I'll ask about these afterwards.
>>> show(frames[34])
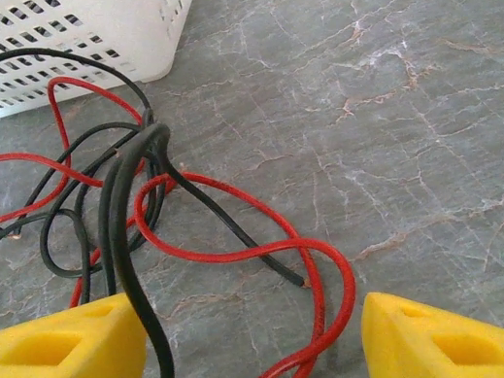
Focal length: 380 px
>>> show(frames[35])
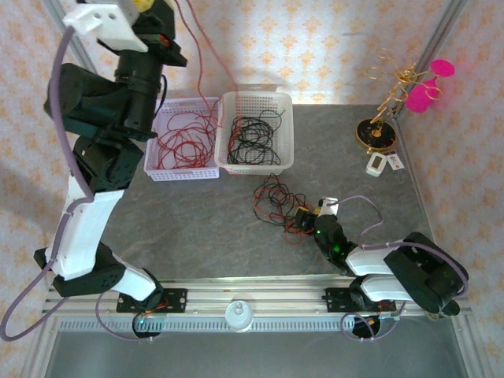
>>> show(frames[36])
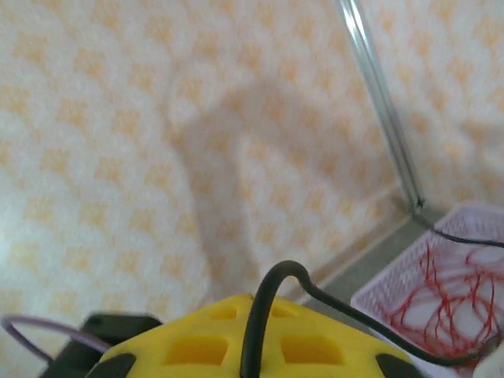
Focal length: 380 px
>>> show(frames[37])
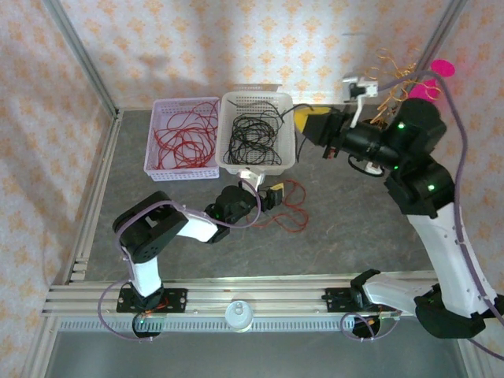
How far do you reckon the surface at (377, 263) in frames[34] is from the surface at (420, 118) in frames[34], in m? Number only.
0.06

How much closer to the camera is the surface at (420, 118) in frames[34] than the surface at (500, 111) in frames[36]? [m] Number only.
0.51

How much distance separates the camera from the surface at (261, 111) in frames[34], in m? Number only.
0.19

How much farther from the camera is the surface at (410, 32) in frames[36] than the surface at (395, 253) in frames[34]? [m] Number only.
0.61

